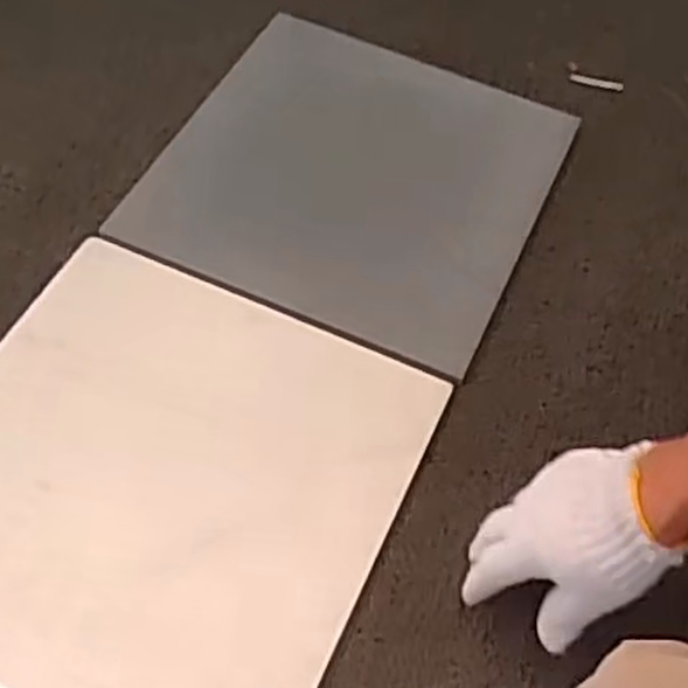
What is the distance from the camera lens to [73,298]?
685mm

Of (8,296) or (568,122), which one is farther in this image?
(568,122)

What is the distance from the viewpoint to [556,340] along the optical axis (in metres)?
0.70

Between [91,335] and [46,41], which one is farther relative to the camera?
[46,41]

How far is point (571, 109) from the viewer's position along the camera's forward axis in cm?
84.2

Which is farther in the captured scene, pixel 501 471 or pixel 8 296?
pixel 8 296

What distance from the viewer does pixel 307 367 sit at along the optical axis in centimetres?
67.9

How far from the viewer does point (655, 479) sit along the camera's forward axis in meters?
0.45

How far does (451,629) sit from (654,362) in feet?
0.87

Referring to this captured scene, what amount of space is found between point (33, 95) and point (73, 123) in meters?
0.05

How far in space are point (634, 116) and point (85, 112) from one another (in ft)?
1.63

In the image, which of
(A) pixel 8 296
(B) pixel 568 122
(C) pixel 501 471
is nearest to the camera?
(C) pixel 501 471

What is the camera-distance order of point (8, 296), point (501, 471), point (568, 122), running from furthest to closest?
point (568, 122) > point (8, 296) > point (501, 471)

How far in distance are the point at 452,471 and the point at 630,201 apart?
12.14 inches

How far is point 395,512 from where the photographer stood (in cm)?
62.0

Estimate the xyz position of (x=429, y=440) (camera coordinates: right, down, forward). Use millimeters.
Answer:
(60, 67, 648)

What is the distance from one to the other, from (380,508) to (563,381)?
17.3cm

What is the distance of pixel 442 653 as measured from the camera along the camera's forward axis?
0.57 meters

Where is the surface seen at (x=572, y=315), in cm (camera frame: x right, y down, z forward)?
(17.8, -2.2, 71.2)

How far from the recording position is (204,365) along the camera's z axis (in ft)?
2.22

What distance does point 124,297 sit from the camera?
2.273 ft

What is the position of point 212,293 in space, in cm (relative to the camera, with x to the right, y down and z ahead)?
(-9.8, -3.8, 70.5)

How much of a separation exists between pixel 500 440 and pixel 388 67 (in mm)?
380
